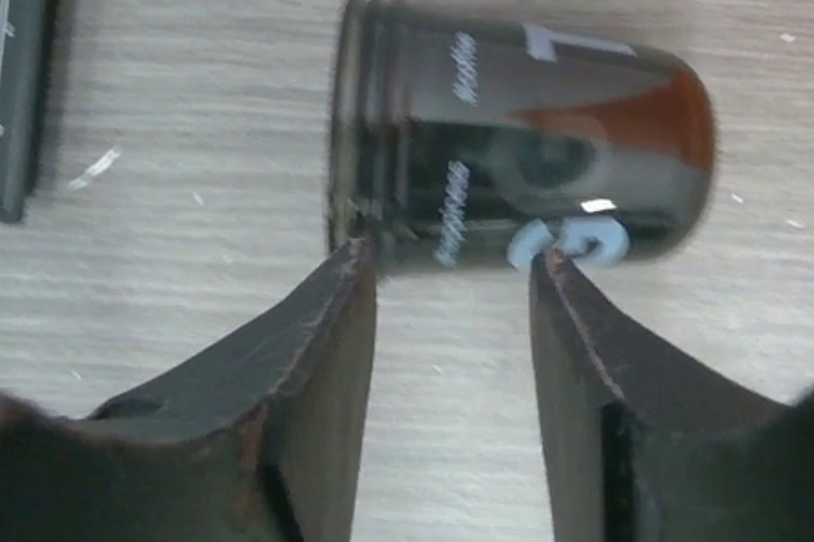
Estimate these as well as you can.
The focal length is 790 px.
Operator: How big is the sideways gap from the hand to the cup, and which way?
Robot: Estimate: 1.9 cm to the right.
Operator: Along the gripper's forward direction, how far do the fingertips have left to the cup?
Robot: 5.1 cm.
